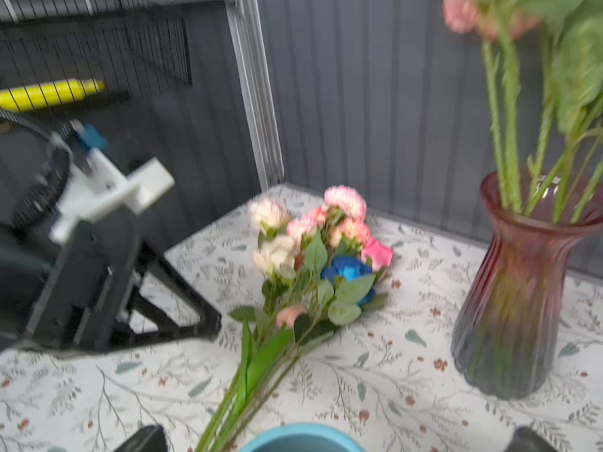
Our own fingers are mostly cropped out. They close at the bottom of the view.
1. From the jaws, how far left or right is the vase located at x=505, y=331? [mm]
154 mm to the right
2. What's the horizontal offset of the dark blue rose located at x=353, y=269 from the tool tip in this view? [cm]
1.5 cm to the right
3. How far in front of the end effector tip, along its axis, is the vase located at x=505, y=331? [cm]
20.0 cm
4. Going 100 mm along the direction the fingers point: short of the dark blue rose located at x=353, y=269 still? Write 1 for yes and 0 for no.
1
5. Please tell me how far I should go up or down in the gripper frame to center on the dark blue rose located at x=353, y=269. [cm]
14.7 cm down
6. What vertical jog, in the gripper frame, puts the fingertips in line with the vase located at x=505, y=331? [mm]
123 mm down
